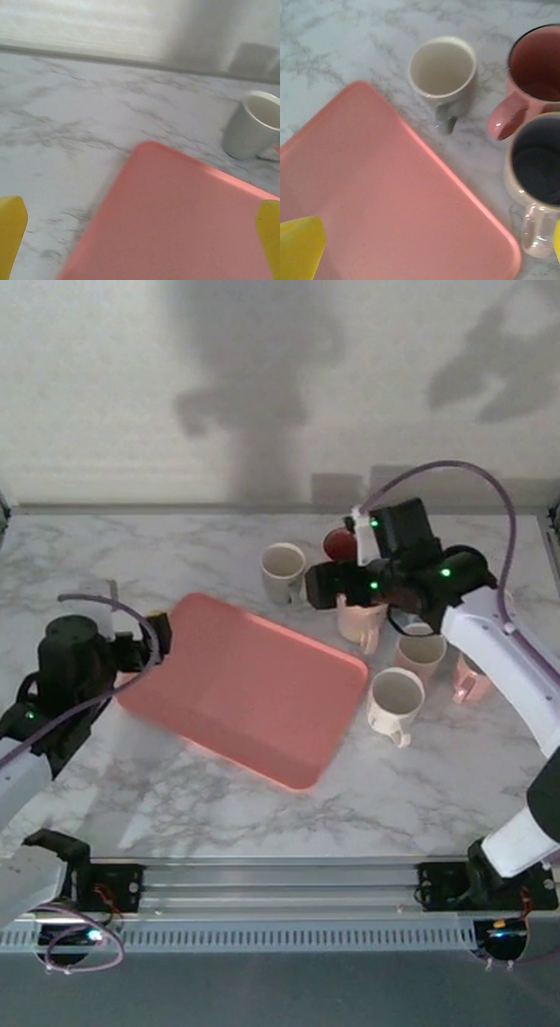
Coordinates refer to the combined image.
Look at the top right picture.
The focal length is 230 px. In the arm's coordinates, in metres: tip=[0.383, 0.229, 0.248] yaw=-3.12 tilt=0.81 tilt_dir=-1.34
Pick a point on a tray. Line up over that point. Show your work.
Tray: pixel (384, 191)
Where the gripper would land: (476, 228)
Offset right in the picture ~ -0.132 m
Offset up in the picture ~ 0.050 m
Picture right, in the arm's axes = (cos(yaw), sin(yaw)) = (cos(-3.12), sin(-3.12)) = (-1.000, -0.022)
Picture up, in the arm's axes = (-sin(yaw), cos(yaw)) = (0.022, -1.000)
Move = offset right * picture right + offset up * picture up = -0.132 * (-1.000, -0.022) + 0.050 * (0.022, -1.000) = (0.133, -0.047) m
Target = tip + move = (0.383, 0.229) + (0.133, -0.047) = (0.516, 0.182) m
Distance to move = sqrt(0.133**2 + (-0.047)**2) = 0.141 m
Lined up to begin with (within 0.02 m)? 0.141 >= 0.02, so no
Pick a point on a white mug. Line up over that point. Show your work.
White mug: pixel (443, 69)
Where the gripper would land: (476, 228)
Offset right in the picture ~ -0.029 m
Offset up in the picture ~ 0.197 m
Picture right, in the arm's axes = (cos(yaw), sin(yaw)) = (cos(-3.12), sin(-3.12)) = (-1.000, -0.022)
Picture up, in the arm's axes = (-sin(yaw), cos(yaw)) = (0.022, -1.000)
Move = offset right * picture right + offset up * picture up = -0.029 * (-1.000, -0.022) + 0.197 * (0.022, -1.000) = (0.033, -0.196) m
Target = tip + move = (0.383, 0.229) + (0.033, -0.196) = (0.416, 0.033) m
Distance to move = sqrt(0.033**2 + (-0.196)**2) = 0.199 m
Lined up to begin with (within 0.02 m)? 0.199 >= 0.02, so no
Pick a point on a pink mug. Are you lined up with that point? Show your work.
Pink mug: pixel (553, 63)
Where the gripper would land: (476, 228)
Offset right in the picture ~ 0.101 m
Offset up in the picture ~ 0.172 m
Picture right, in the arm's axes = (cos(yaw), sin(yaw)) = (cos(-3.12), sin(-3.12)) = (-1.000, -0.022)
Picture up, in the arm's axes = (-sin(yaw), cos(yaw)) = (0.022, -1.000)
Move = offset right * picture right + offset up * picture up = 0.101 * (-1.000, -0.022) + 0.172 * (0.022, -1.000) = (-0.097, -0.174) m
Target = tip + move = (0.383, 0.229) + (-0.097, -0.174) = (0.286, 0.055) m
Distance to move = sqrt((-0.097)**2 + (-0.174)**2) = 0.199 m
Lined up (within 0.02 m)? 0.199 >= 0.02, so no
